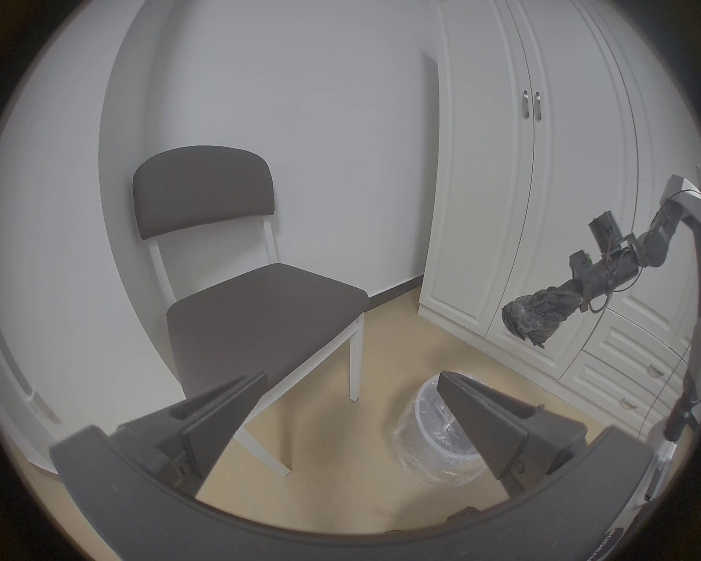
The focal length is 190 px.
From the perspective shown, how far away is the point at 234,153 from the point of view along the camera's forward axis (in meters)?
0.407

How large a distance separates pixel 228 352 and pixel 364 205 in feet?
2.561

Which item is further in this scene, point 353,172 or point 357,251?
point 357,251

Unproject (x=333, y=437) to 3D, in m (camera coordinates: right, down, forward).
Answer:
(-0.053, 0.486, 0.479)

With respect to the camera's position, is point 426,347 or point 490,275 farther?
point 426,347

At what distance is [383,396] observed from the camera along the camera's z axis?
61.7cm

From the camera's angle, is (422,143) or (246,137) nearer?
(246,137)

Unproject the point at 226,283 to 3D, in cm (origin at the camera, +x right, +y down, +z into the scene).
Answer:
(-33.6, 0.8, 45.5)

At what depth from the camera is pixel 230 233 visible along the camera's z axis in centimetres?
53.0

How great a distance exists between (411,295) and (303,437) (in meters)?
1.068

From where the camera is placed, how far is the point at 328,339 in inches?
12.37

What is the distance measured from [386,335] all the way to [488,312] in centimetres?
49.8

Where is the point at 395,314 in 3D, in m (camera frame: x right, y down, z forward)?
(0.269, 0.201, 1.089)

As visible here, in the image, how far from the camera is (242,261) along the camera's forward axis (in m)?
0.589

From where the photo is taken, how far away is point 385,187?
2.823ft

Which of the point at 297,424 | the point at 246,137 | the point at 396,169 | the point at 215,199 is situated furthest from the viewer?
the point at 396,169

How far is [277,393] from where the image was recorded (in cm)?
26.9

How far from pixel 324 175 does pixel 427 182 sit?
2.373ft

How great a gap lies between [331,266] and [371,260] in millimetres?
247

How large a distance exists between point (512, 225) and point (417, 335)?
661 millimetres

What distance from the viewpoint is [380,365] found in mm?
756

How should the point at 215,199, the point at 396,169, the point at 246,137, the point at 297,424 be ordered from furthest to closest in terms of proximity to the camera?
1. the point at 396,169
2. the point at 297,424
3. the point at 246,137
4. the point at 215,199

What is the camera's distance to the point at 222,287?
437 mm
